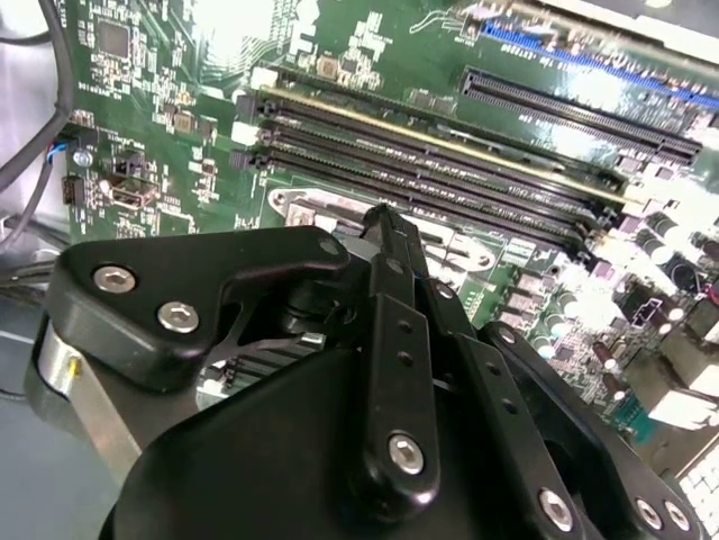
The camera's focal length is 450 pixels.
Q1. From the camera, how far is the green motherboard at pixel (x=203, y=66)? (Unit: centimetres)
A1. 17.2 cm.

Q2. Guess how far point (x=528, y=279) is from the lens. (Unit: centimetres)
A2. 19.6 cm.

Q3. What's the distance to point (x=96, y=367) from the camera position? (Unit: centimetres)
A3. 7.1 cm.

